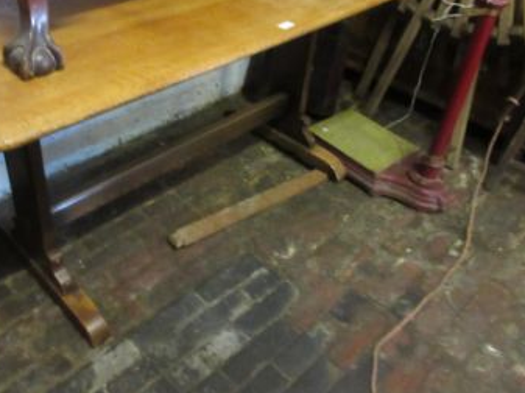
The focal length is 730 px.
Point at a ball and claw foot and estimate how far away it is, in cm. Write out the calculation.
Pixel: (33, 55)
Edge pixels: (3, 55), (61, 53)
Size in the image = sqrt((61 - 3)**2 + (55 - 53)**2) = 58 px
True size ~ 10.5 cm
Distance from the camera = focal length * true size / size in the image = 730 * 10.5 / 58 = 132.2 cm
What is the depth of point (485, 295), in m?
2.049
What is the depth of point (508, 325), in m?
1.968
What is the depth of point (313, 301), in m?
1.993
